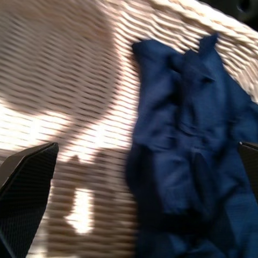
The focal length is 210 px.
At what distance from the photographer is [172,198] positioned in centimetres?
13.2

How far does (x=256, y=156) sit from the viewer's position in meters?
0.088

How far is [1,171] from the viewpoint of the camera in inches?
2.89

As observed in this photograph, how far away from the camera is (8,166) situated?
7.5 centimetres

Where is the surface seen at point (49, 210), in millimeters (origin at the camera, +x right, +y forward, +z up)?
(-55, 144, -56)

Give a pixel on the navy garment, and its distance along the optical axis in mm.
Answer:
(194,140), 144 mm

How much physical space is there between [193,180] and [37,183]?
0.095m

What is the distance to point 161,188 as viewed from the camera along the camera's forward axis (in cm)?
13.4

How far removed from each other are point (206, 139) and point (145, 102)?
0.164 feet

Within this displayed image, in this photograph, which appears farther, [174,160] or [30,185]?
[174,160]

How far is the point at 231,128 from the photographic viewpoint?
0.151 meters

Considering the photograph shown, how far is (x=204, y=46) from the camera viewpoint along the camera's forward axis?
16.8 cm

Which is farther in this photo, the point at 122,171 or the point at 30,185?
the point at 122,171

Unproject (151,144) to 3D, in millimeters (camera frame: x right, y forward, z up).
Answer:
(16, 146, -11)

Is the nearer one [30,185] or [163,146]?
[30,185]

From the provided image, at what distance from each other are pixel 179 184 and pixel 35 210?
0.287ft

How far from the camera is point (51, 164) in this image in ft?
0.329
